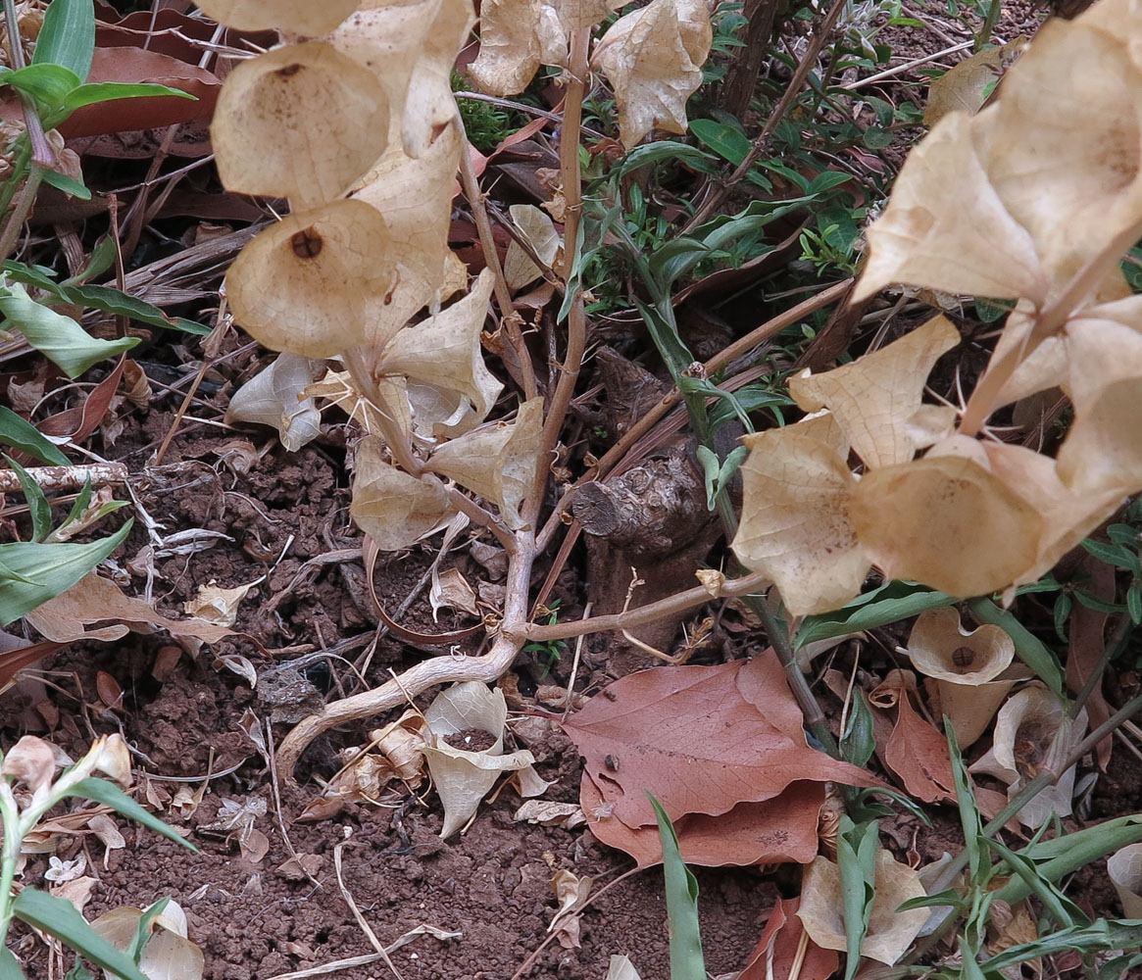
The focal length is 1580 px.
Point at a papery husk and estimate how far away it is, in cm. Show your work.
Pixel: (299, 123)
Edge pixels: (215, 153), (386, 96)
Size in the image = √((386 − 215)² + (153 − 96)²) = 180 px
Physical size ≈ 2.6 cm
Depth = focal length × physical size / size in the image = 1580 × 2.6 / 180 = 22.8 cm
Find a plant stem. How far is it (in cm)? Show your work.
Pixel: (568, 268)
Edge pixels: (533, 524), (585, 27)
Size in the image = √((585 − 533)² + (524 − 27)²) = 500 px
Physical size ≈ 10.7 cm
Depth = focal length × physical size / size in the image = 1580 × 10.7 / 500 = 33.8 cm
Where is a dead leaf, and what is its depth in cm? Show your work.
Pixel: (697, 743)
Edge pixels: (578, 745), (866, 772)
Size in the image = √((866 − 578)² + (772 − 745)²) = 289 px
Physical size ≈ 6.5 cm
Depth = focal length × physical size / size in the image = 1580 × 6.5 / 289 = 35.5 cm
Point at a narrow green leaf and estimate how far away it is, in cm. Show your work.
Pixel: (871, 612)
Edge pixels: (797, 633), (952, 596)
Size in the image = √((952 − 797)² + (633 − 596)²) = 159 px
Physical size ≈ 3.3 cm
Depth = focal length × physical size / size in the image = 1580 × 3.3 / 159 = 32.8 cm
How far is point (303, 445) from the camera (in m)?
0.404
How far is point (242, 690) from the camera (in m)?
0.364
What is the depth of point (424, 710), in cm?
36.3
